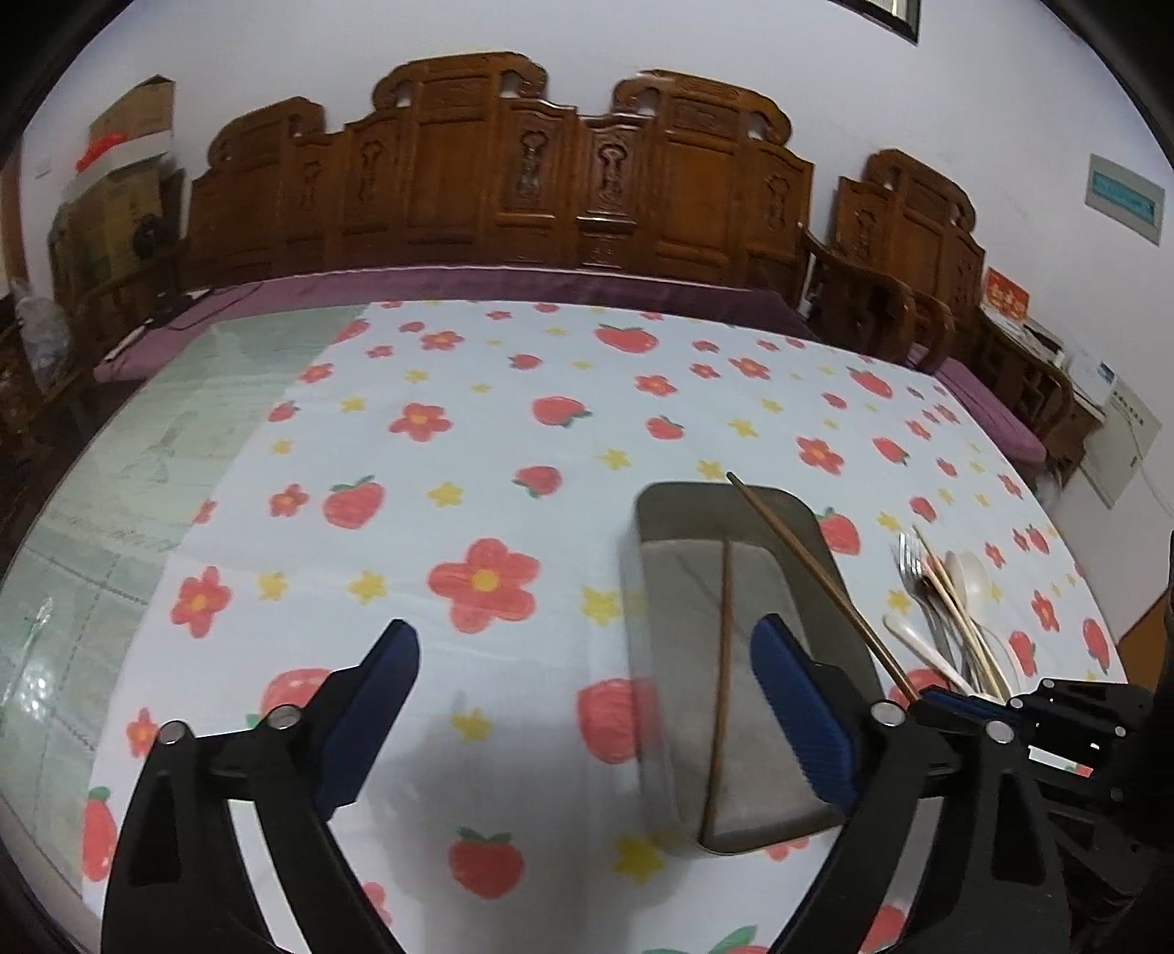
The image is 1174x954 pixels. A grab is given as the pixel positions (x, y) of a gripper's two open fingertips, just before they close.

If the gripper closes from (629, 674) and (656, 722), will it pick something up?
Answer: No

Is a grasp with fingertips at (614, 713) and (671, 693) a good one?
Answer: Yes

